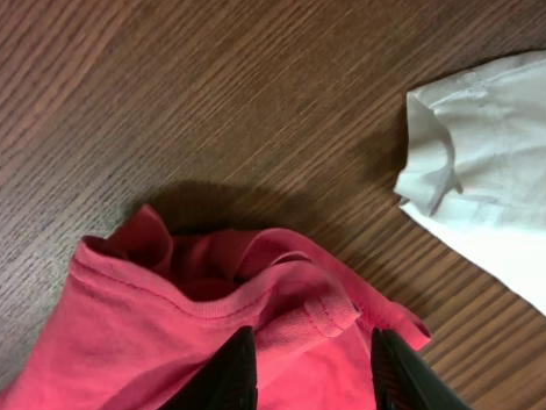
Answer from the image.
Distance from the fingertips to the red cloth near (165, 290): six centimetres.
